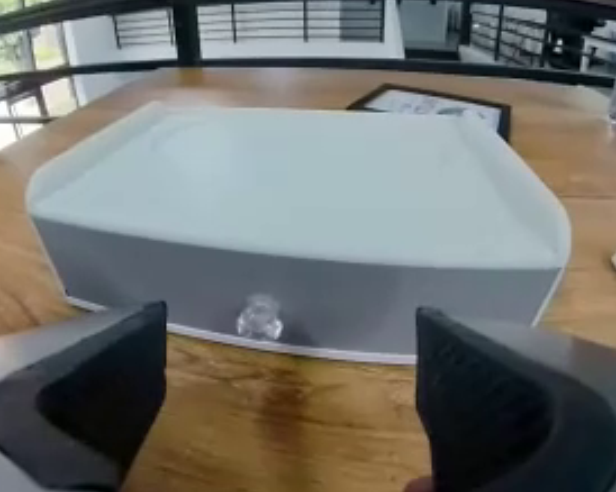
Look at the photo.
How much farther from the viewer is point [106, 153] than point [167, 261]? Tell me briefly.
35mm behind.
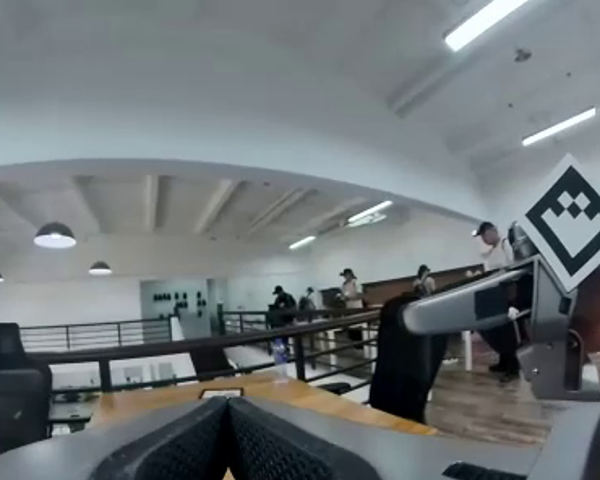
How much farther from the viewer is point [368, 286] than point [127, 334]? Tell me briefly.
1720mm behind.
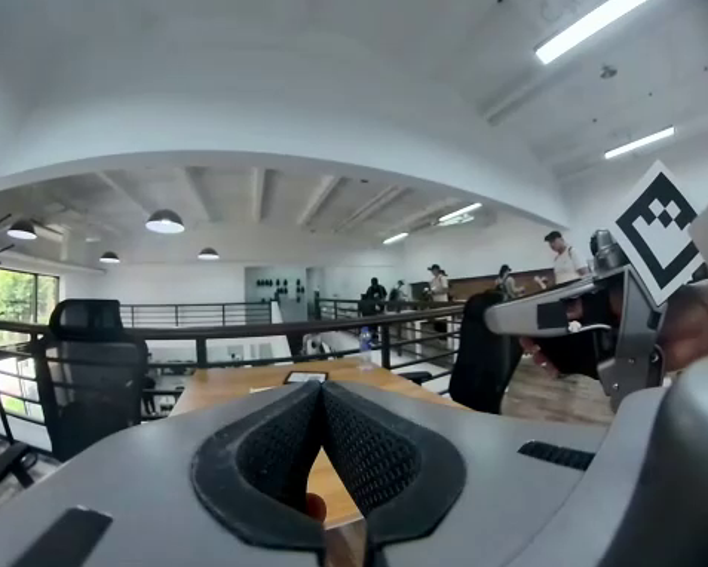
How much farther from the viewer is point [247, 77] than point [156, 103]? Tell me briefly.
298mm behind.
